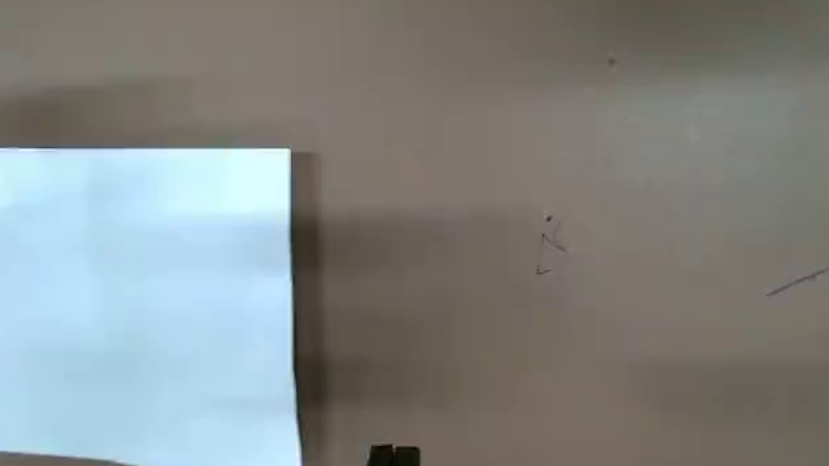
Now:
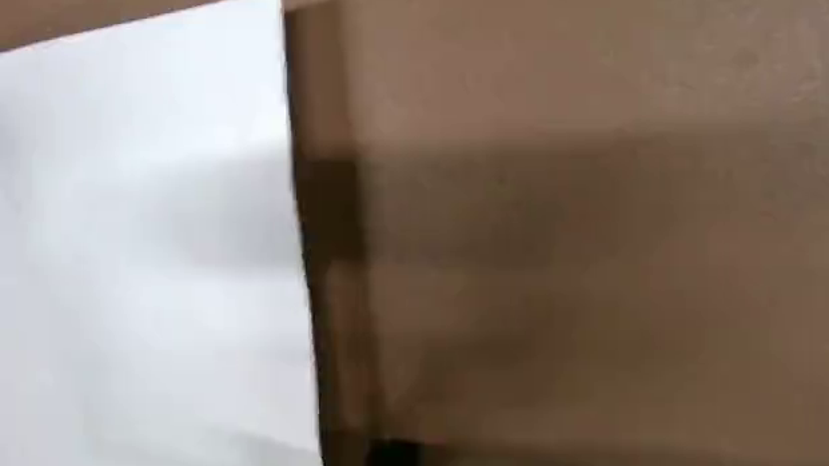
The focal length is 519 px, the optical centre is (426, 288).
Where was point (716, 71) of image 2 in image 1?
[449, 206]
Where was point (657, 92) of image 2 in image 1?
[429, 211]
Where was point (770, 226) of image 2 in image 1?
[468, 264]
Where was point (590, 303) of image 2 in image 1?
[406, 293]
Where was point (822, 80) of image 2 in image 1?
[481, 214]
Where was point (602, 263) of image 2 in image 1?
[410, 276]
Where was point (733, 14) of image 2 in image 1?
[453, 188]
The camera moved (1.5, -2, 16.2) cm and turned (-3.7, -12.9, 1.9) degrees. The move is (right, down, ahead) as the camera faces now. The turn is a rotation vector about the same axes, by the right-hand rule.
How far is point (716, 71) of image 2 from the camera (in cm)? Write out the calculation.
In image 1: (449, 206)
Lens distortion: small
Without the rotation = (449, 206) rotated by (3.7, 12.9, -1.9) degrees = (567, 165)
Disparity in x = 567 - 716 = -149 px
Pixels from centre = 567 - 426 = 141 px
Depth = (focal length × move right - pixels from centre × move ahead) / disparity = (519 × 1.5 - 141 × 16.2) / (-149) = (778.5 - 2284.2) / (-149) = -1505.7 / (-149) = 10.1 cm
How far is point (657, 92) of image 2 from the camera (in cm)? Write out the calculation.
In image 1: (429, 211)
Lens distortion: small
Without the rotation = (429, 211) rotated by (3.7, 12.9, -1.9) degrees = (546, 172)
Disparity in x = 546 - 657 = -111 px
Pixels from centre = 546 - 426 = 120 px
Depth = (focal length × move right - pixels from centre × move ahead) / disparity = (519 × 1.5 - 120 × 16.2) / (-111) = (778.5 - 1944) / (-111) = -1165.5 / (-111) = 10.5 cm
